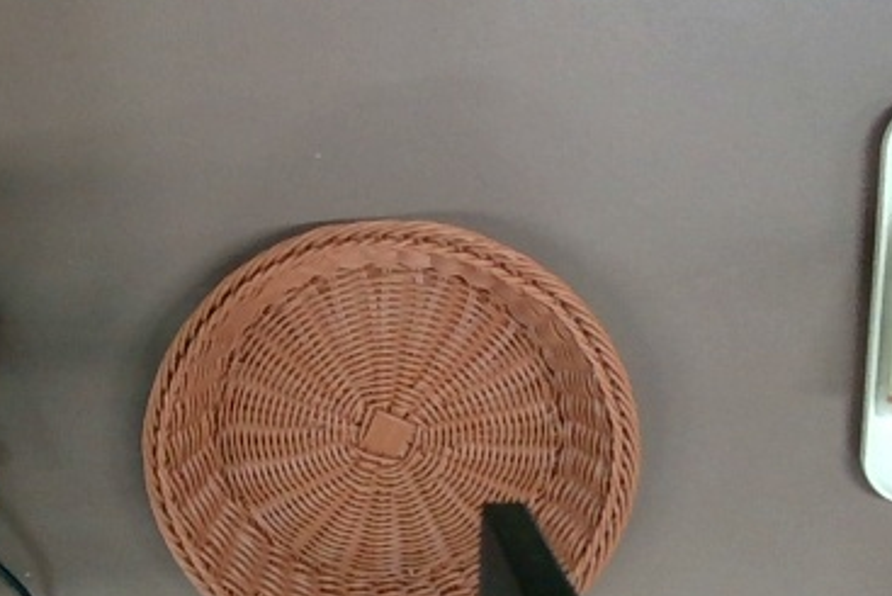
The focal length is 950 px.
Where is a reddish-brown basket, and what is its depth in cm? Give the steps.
Location: (387, 378)
Edge pixels: (189, 577), (586, 309)
Size in pixels = sqrt((586 - 189)^2 + (577 - 309)^2) = 479 px
Real size: about 29.0 cm
Depth = focal length * real size / size in pixels = 950 * 29.0 / 479 = 57.5 cm
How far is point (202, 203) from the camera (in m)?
0.58
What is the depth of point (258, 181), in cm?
57.9
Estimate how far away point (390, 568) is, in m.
0.62
